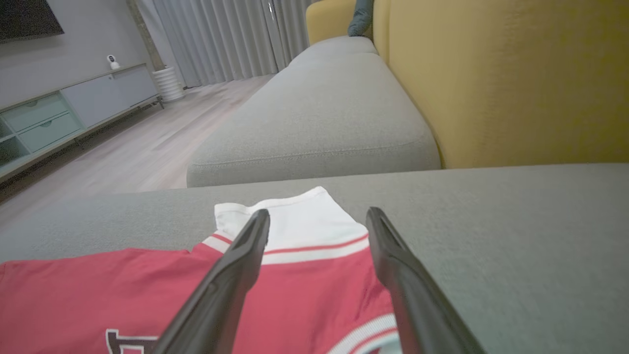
Query: Give the depth of point x=122, y=65 relative to the camera. Reply in plain English.
Result: The camera sees point x=122, y=65 at a depth of 2.50m.
Query: Any mustard-yellow backrest in view?
Result: Yep.
Query: I need to know which is nearer the camera, point x=158, y=30 or point x=382, y=24. Reply in plain English.
Result: Looking at point x=158, y=30 and point x=382, y=24, the camera sits closer to point x=382, y=24.
Query: Point to the low sideboard. (Use 'null' if it's out of view.)
Result: x=59, y=118
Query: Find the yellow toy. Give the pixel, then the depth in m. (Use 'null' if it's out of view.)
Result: null
